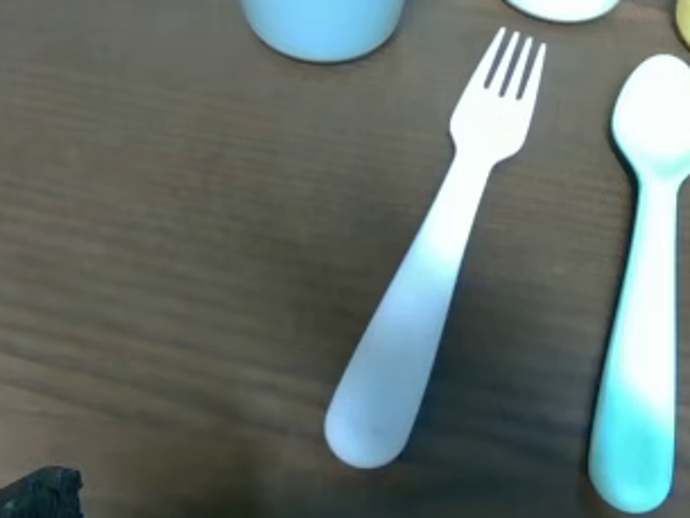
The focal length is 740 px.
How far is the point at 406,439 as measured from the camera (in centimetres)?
19.4

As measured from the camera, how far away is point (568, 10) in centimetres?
27.1

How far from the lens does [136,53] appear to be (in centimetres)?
26.4

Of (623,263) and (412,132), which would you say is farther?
(412,132)

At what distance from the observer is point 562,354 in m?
0.207

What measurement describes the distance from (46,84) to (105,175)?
45mm

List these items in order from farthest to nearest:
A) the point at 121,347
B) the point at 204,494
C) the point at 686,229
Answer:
the point at 686,229 > the point at 121,347 > the point at 204,494

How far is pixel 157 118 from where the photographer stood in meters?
0.249

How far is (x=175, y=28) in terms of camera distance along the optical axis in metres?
0.272

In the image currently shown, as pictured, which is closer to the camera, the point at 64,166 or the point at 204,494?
the point at 204,494

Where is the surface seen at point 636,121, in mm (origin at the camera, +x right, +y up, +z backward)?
(101, 48, -243)

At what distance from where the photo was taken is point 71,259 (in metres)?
0.222

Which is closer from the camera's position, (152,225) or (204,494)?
(204,494)

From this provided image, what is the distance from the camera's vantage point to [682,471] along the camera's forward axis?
190mm

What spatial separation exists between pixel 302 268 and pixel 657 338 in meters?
0.106

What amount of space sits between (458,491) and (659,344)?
0.072 m

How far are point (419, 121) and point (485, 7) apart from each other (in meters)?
0.066

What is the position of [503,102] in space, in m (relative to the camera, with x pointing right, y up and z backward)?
(0.056, 0.055, -0.253)

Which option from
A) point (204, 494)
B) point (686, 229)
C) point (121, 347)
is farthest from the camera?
point (686, 229)

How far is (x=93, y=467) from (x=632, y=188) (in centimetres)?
18.2

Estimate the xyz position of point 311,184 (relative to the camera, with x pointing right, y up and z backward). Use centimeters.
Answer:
(-1.0, 2.4, -23.7)

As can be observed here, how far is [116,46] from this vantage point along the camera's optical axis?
26.6cm
